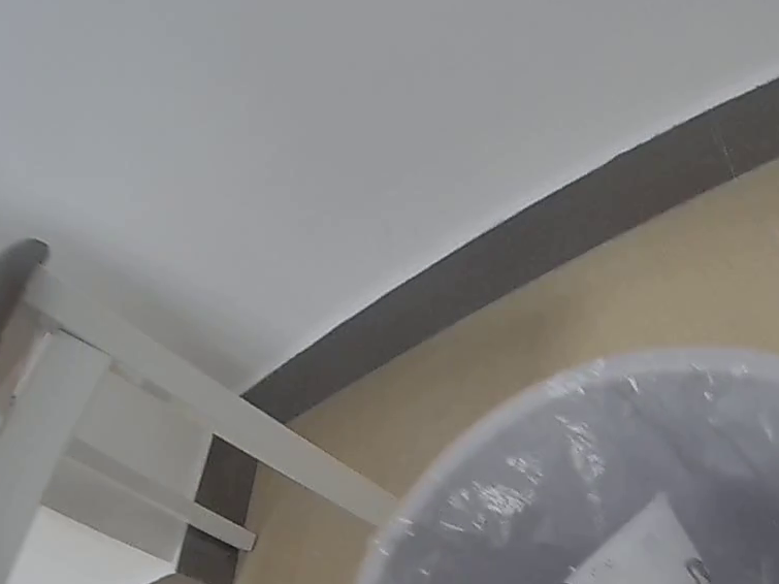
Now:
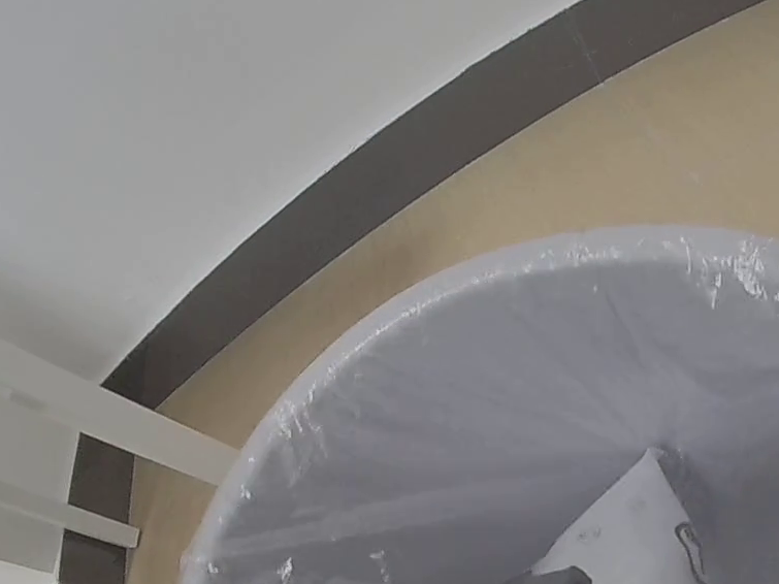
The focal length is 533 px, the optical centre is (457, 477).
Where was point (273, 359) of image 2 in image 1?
[405, 400]
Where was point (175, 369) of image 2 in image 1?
[309, 392]
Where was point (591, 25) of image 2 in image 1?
[731, 125]
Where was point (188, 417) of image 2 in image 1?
[315, 439]
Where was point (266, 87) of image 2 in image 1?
[430, 156]
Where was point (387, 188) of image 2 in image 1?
[528, 257]
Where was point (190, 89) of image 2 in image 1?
[361, 149]
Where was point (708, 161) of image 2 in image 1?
out of view
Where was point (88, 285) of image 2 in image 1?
[242, 309]
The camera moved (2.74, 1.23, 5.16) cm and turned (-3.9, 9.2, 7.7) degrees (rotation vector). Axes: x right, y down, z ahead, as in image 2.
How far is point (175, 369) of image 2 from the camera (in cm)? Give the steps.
Match in image 1: (309, 392)
Lens distortion: too large to triangulate
Depth by eye ≈ 70.5 cm
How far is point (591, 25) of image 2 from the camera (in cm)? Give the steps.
Match in image 1: (731, 125)
Lens distortion: too large to triangulate
Depth by eye ≈ 42.5 cm
